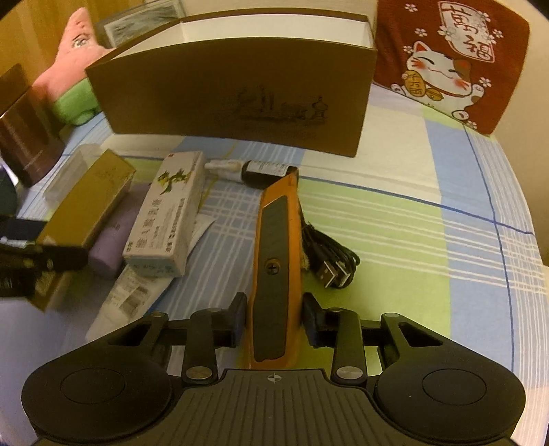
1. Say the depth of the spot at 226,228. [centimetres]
The depth is 20.8 centimetres.
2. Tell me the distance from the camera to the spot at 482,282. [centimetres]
Looks like 16.6 centimetres.
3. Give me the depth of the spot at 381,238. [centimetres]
Depth: 19.6 centimetres.
